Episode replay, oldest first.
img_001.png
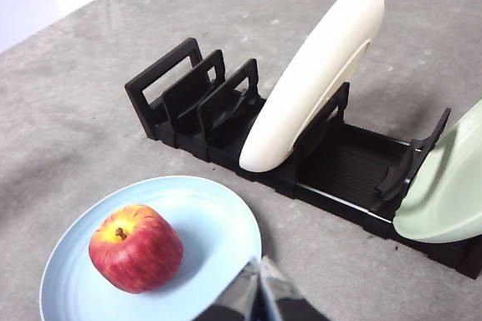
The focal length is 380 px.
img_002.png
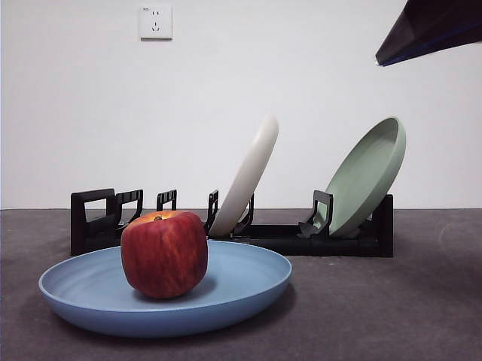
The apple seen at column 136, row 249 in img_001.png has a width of 3.0 in.
